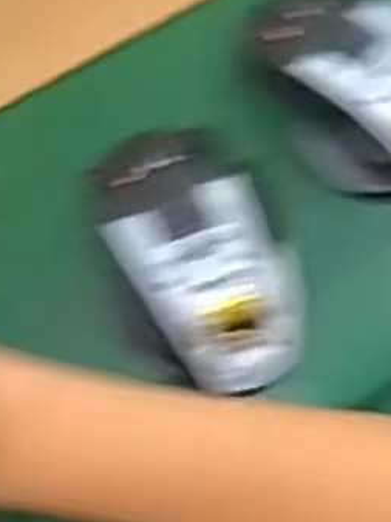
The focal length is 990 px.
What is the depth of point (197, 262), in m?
0.381
